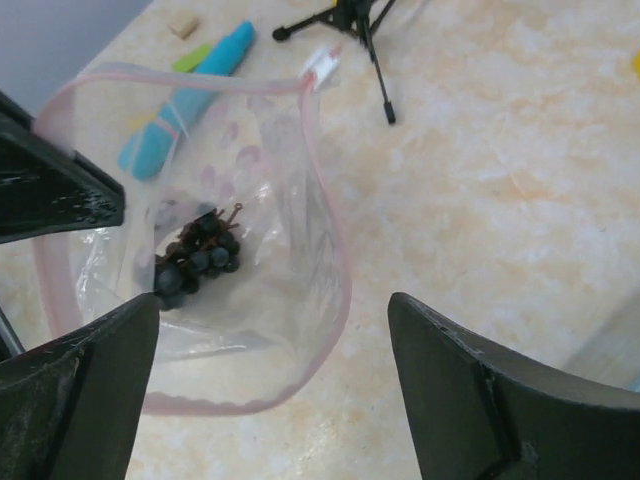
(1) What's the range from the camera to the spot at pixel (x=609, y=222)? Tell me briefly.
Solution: Relative to the camera, the spot at pixel (x=609, y=222) sits at a depth of 37.3cm.
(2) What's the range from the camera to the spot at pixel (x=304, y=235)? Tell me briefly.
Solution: Relative to the camera, the spot at pixel (x=304, y=235) sits at a depth of 42.7cm.
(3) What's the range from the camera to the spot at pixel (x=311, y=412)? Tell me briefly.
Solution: Relative to the camera, the spot at pixel (x=311, y=412) sits at a depth of 36.6cm.
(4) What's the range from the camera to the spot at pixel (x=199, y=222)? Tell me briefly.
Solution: Relative to the camera, the spot at pixel (x=199, y=222) sits at a depth of 44.0cm.
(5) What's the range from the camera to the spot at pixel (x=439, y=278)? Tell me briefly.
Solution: Relative to the camera, the spot at pixel (x=439, y=278) sits at a depth of 38.5cm.
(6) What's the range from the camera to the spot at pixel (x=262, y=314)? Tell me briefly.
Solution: Relative to the camera, the spot at pixel (x=262, y=314) sits at a depth of 40.7cm.
